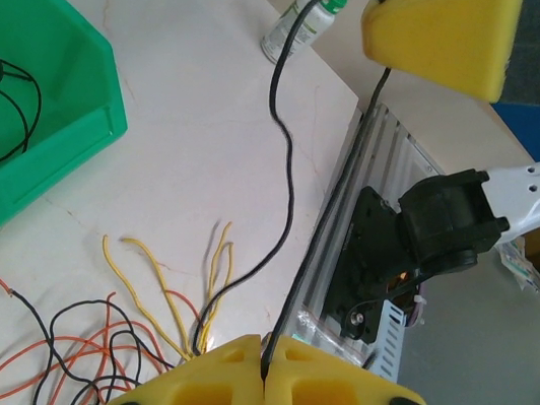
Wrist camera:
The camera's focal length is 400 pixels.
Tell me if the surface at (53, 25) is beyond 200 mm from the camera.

Yes.

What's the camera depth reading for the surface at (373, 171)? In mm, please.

Approximately 563 mm.

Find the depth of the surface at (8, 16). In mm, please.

Approximately 262 mm.

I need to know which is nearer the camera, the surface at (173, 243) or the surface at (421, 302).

The surface at (173, 243).

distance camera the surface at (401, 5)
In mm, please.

Approximately 109 mm.

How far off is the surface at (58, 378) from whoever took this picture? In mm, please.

Approximately 232 mm.

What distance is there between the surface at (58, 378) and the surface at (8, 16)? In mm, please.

Approximately 237 mm.

